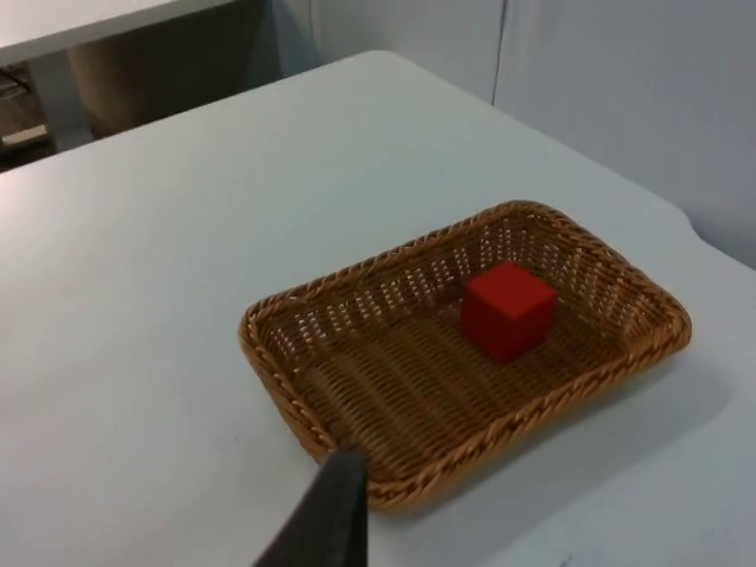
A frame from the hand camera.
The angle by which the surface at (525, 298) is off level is 1°.
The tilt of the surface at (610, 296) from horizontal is 73°.
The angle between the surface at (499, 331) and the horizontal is 90°.
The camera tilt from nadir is 48°.
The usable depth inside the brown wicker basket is 2.0 inches.
